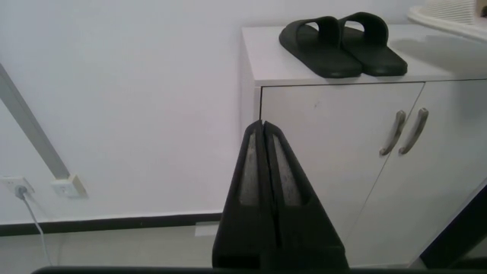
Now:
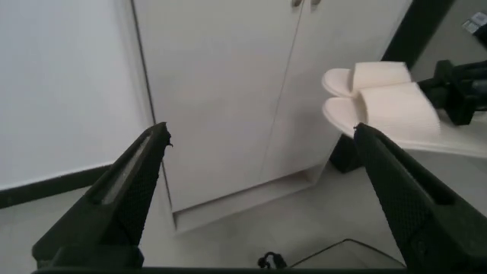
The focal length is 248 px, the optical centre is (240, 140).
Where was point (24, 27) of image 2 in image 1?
[191, 125]
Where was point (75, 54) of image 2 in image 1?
[214, 141]
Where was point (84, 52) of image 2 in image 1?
[219, 141]
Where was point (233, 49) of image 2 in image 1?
[329, 184]
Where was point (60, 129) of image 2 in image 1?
[189, 183]
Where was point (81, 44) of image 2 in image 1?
[220, 136]
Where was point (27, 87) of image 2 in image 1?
[180, 157]
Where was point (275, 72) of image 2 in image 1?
[361, 198]
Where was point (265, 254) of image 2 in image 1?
out of view
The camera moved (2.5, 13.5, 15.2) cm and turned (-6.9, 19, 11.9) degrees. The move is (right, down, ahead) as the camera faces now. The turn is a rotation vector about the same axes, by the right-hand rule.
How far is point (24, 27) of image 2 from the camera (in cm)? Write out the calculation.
Same point in image 1: (191, 125)
Lens distortion: small
With the camera's turn undone = (191, 125) rotated by (6.9, -19, -11.9) degrees = (89, 112)
Shift in y = 112 - 27 = 85 px
Pixels from centre = 112 - 140 = -28 px
Depth = (focal length * move down - pixels from centre * move ahead) / shift = (248 * 13.5 - (-28) * 15.2) / 85 = (3348 - (-425.6)) / 85 = 3773.6 / 85 = 44.4 cm
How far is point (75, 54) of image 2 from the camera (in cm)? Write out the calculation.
Same point in image 1: (214, 141)
Lens distortion: small
With the camera's turn undone = (214, 141) rotated by (6.9, -19, -11.9) degrees = (122, 125)
Shift in y = 125 - 54 = 71 px
Pixels from centre = 125 - 140 = -15 px
Depth = (focal length * move down - pixels from centre * move ahead) / shift = (248 * 13.5 - (-15) * 15.2) / 71 = (3348 - (-228)) / 71 = 3576 / 71 = 50.4 cm
